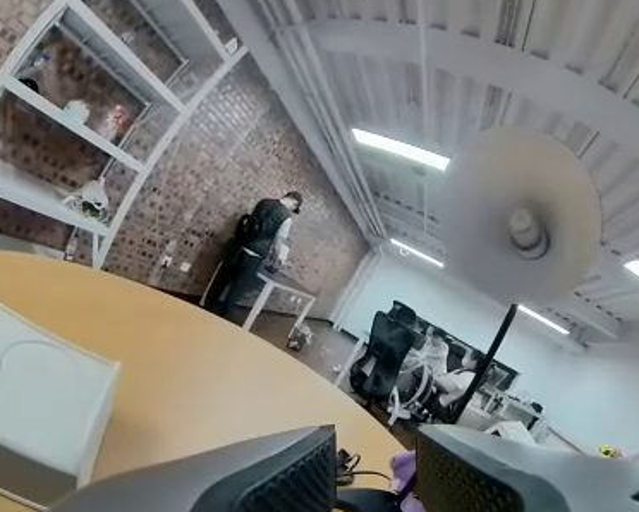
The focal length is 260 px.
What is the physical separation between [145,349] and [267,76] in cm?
261.0

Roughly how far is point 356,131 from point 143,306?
7.511 ft

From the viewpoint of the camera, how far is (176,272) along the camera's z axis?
247.2cm

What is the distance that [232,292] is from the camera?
248.9 centimetres

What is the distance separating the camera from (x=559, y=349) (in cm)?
316.6

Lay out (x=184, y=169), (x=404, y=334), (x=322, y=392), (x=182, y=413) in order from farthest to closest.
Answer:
(x=184, y=169) > (x=404, y=334) > (x=322, y=392) > (x=182, y=413)

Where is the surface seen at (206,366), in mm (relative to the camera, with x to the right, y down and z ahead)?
(-232, 213, 488)

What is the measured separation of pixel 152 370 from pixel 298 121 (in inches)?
115.69

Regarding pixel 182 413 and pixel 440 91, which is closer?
pixel 182 413

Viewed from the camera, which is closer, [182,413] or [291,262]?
[182,413]

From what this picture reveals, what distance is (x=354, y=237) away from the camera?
5.07 m

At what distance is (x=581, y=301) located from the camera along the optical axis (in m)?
2.90

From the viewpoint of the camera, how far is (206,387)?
0.42 metres

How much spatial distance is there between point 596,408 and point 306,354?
455.0 centimetres

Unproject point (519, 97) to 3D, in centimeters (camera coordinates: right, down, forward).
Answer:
(144.1, -129.8, 149.0)

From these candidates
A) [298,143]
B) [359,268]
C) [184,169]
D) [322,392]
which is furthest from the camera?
[359,268]

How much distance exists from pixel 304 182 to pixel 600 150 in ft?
10.35

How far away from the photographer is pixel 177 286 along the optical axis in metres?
2.54

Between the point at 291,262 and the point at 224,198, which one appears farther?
the point at 291,262

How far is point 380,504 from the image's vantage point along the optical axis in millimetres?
265

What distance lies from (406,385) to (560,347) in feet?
12.58

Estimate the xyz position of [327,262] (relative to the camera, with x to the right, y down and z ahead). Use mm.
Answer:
(134, 106, 4751)

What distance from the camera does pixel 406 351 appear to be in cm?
175.5
